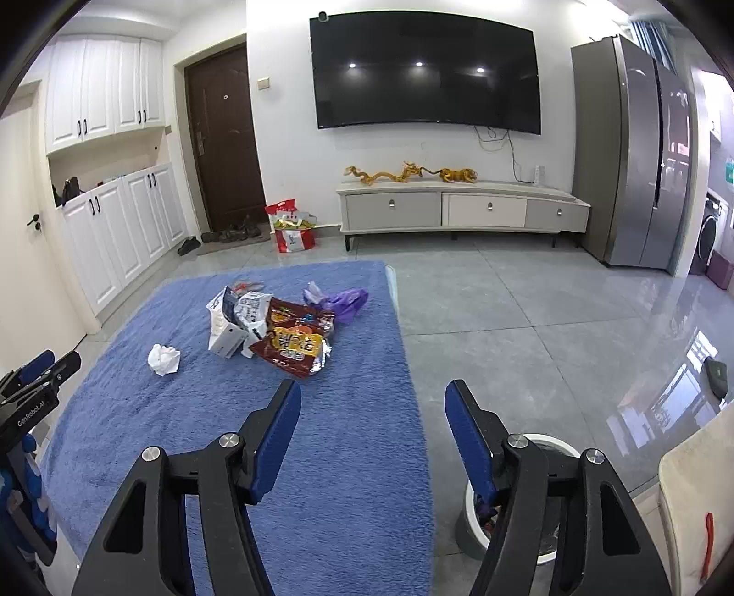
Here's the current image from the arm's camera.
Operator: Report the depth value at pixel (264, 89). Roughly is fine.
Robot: about 141cm
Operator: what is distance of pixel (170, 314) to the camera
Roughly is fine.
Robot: about 47cm
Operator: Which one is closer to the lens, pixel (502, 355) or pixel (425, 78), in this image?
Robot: pixel (502, 355)
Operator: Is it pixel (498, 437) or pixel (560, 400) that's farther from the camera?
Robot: pixel (560, 400)
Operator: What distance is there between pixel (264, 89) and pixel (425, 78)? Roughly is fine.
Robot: about 109cm
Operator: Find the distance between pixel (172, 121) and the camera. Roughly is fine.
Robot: about 172cm
